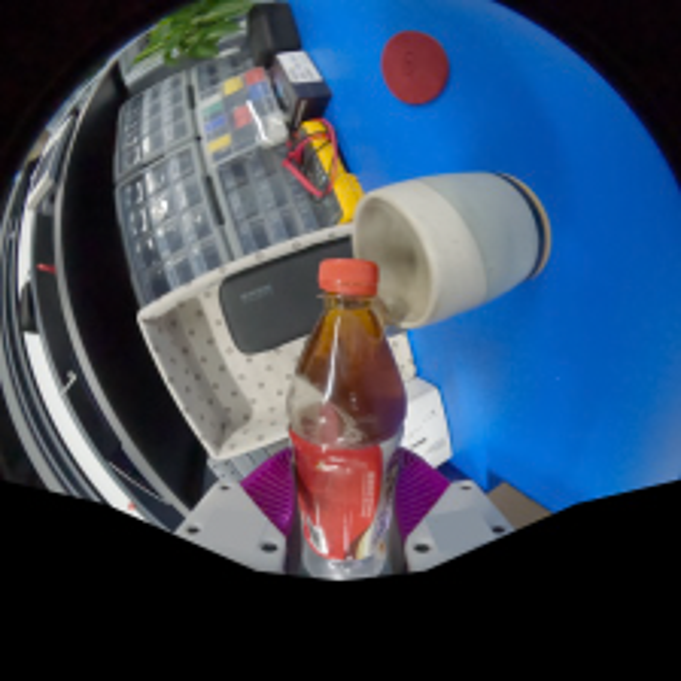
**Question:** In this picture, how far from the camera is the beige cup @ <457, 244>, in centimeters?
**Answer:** 9.7cm.

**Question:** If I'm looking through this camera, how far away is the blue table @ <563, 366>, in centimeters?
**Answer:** 13.8cm.

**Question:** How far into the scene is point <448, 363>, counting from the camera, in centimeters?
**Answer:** 30.5cm.

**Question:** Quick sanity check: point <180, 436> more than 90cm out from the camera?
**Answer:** No.

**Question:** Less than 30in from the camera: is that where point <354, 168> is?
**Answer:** Yes.

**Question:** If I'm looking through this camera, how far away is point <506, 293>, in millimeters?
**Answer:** 176mm.

